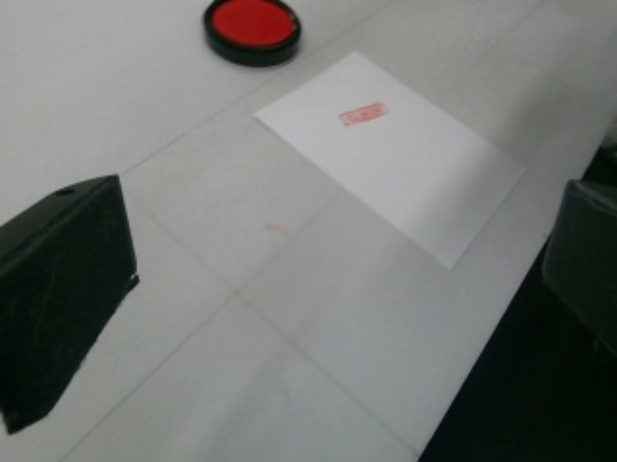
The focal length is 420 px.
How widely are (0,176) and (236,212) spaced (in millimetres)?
121

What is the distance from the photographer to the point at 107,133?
0.782 feet

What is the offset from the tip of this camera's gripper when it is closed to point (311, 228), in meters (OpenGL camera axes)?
(-0.004, -0.003, -0.120)

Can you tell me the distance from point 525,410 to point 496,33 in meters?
0.30

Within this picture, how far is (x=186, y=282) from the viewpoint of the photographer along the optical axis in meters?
0.20

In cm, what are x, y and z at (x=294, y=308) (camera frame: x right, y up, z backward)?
(-0.7, -3.8, -20.2)

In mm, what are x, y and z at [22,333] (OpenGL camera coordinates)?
(-41, -15, -60)

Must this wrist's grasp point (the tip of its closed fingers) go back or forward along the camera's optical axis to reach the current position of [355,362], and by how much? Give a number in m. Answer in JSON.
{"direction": "forward", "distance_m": 0.086}

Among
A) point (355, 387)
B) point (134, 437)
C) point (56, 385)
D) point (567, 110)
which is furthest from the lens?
point (567, 110)

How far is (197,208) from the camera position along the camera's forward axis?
222 millimetres

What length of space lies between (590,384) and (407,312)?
0.10m

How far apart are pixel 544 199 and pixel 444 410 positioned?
0.517 feet

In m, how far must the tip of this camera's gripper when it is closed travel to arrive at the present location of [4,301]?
0.07

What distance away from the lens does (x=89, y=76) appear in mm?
259

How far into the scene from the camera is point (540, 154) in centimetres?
28.7

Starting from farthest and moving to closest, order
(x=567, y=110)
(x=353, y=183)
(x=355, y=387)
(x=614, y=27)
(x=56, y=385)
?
(x=614, y=27), (x=567, y=110), (x=353, y=183), (x=355, y=387), (x=56, y=385)

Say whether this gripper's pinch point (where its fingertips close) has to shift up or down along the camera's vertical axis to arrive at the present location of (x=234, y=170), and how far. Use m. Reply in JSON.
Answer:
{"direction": "up", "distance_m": 0.030}

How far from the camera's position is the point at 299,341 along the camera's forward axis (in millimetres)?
194

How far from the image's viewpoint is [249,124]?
0.851ft

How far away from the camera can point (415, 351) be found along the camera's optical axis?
20.1 cm

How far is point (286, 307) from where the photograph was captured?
202mm

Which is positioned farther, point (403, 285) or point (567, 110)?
point (567, 110)

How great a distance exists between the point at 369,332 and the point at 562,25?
0.35 meters

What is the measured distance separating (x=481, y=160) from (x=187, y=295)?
0.664 ft

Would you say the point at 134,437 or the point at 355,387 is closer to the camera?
the point at 134,437

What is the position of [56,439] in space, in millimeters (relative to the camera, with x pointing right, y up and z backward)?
(-97, -80, -160)

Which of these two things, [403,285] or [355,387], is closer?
[355,387]
